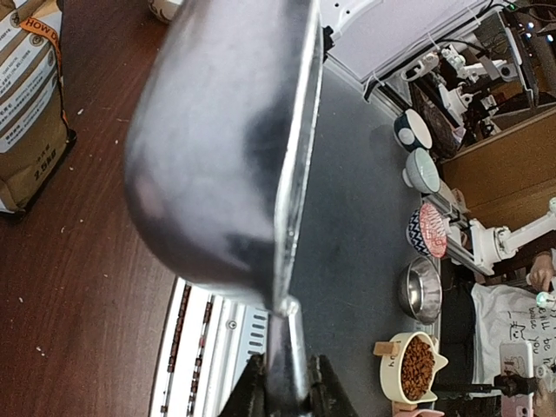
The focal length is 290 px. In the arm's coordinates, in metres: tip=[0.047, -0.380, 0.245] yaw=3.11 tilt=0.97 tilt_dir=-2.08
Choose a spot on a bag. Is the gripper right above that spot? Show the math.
Bag: pixel (36, 134)
Spot straight below the gripper: (164, 336)
Offset right in the picture ≈ -0.160 m
Offset up in the picture ≈ 0.141 m
Picture right, in the arm's axes = (cos(yaw), sin(yaw)) = (cos(3.11), sin(3.11)) = (-1.000, 0.032)
Picture up, in the arm's axes = (-sin(yaw), cos(yaw)) = (-0.032, -1.000)
Move = offset right × picture right + offset up × picture up = -0.160 × (-1.000, 0.032) + 0.141 × (-0.032, -1.000) = (0.155, -0.146) m
Target = tip + move = (0.047, -0.380) + (0.155, -0.146) = (0.202, -0.526) m
Distance to move = √(0.155² + (-0.146)²) = 0.213 m
Lined up (within 0.02 m)? 0.213 ≥ 0.02, so no
